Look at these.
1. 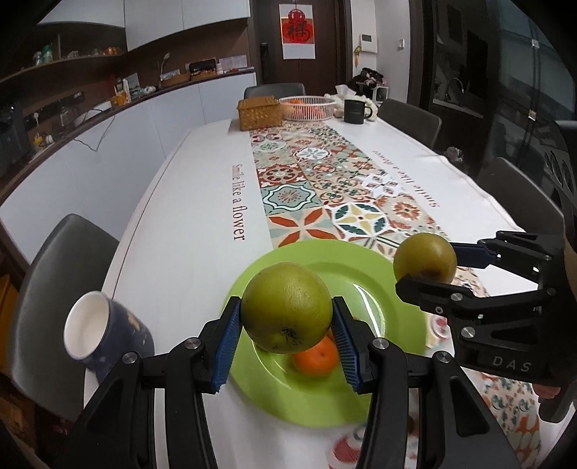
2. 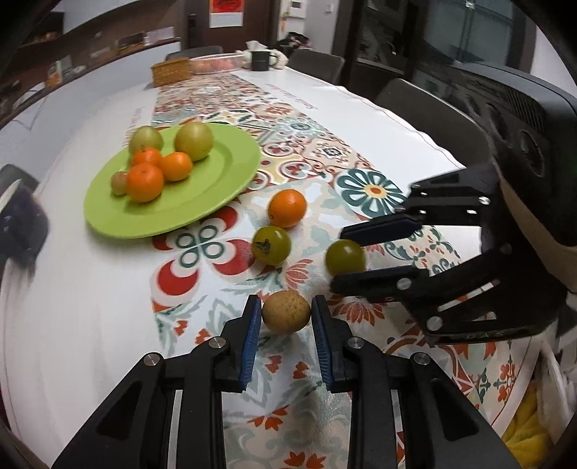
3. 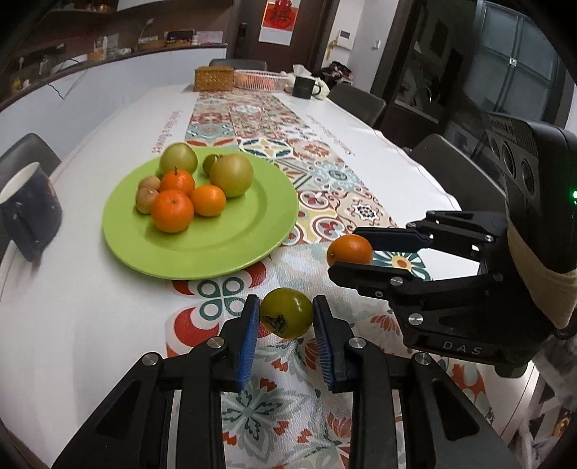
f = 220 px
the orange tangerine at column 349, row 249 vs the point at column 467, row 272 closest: The orange tangerine at column 349, row 249.
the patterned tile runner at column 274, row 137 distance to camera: 40.5cm.
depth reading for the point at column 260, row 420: 11.3cm.
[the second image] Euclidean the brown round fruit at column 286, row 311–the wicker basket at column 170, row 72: 94.8cm.
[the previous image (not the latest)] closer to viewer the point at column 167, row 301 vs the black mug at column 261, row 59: The point at column 167, row 301.
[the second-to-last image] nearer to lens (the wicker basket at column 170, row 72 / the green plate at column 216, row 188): The green plate.
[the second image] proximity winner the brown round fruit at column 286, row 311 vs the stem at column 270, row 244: The brown round fruit.
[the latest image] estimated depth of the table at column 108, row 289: 14.7cm.
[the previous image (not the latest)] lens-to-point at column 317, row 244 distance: 18.6cm.
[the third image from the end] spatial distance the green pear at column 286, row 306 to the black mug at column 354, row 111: 87.3cm.
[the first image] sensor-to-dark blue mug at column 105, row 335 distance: 13.5cm.
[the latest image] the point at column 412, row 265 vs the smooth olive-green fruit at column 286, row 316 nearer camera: The smooth olive-green fruit at column 286, row 316.
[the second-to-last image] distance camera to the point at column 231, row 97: 43.1cm.
